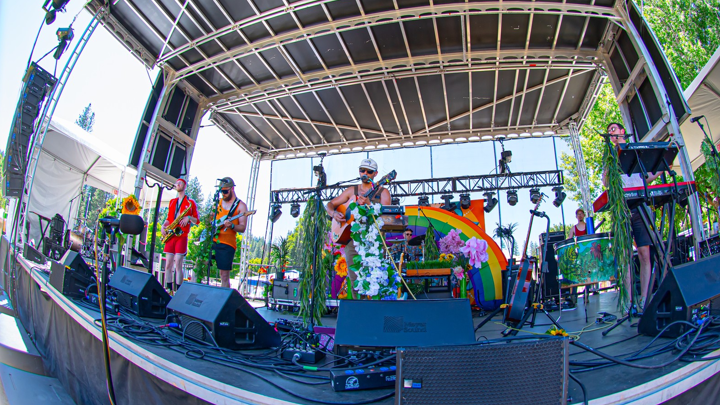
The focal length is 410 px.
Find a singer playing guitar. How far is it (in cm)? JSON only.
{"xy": [357, 197], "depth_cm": 458.5}
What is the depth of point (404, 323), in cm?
347.1
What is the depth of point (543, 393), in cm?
242.5
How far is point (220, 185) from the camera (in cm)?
351.8
